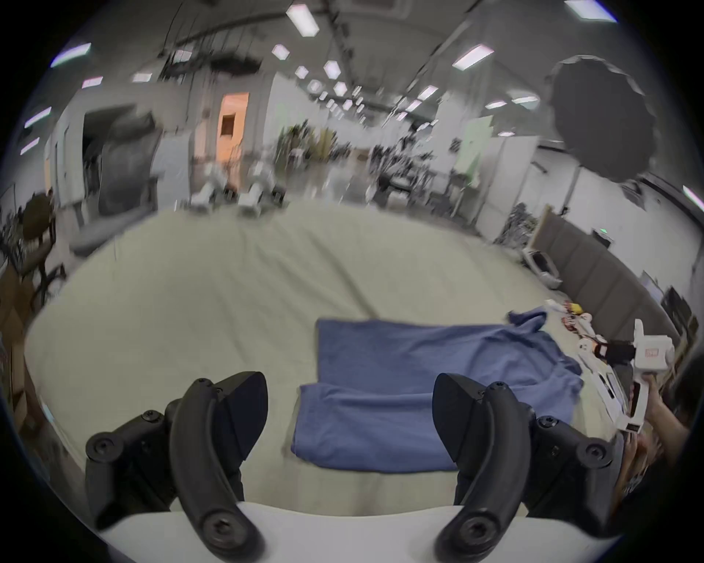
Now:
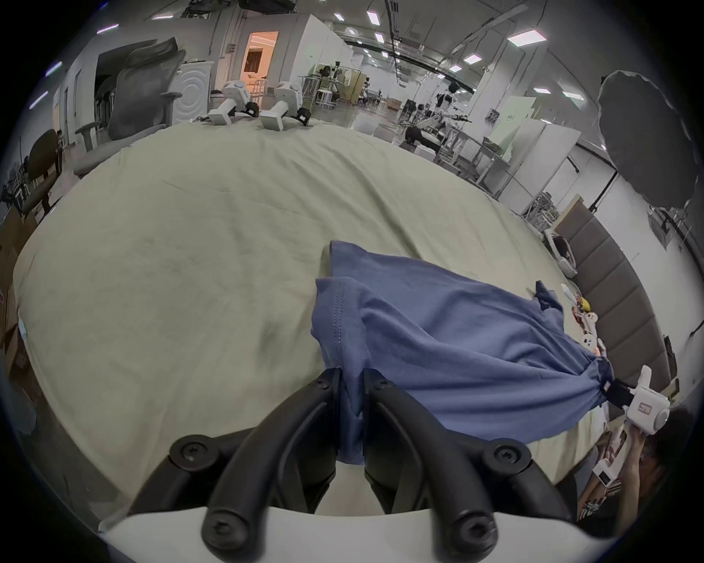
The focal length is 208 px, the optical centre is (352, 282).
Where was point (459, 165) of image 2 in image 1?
[432, 201]
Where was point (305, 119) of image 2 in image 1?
[280, 198]
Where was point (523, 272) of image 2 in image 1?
[499, 304]
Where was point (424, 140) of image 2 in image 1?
[396, 185]
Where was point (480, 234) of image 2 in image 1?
[453, 286]
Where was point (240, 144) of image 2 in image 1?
[224, 239]
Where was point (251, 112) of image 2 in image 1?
[230, 193]
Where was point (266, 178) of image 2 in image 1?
[253, 280]
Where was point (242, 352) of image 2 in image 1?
[261, 440]
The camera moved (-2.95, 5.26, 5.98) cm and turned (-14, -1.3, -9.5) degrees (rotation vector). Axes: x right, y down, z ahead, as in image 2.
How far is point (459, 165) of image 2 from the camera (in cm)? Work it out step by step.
In image 1: (432, 201)
Lens distortion: too large to triangulate
Depth by eye ≈ 370.5 cm
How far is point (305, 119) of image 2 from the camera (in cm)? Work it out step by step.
In image 1: (280, 198)
Lens distortion: too large to triangulate
Depth by eye ≈ 61.9 cm
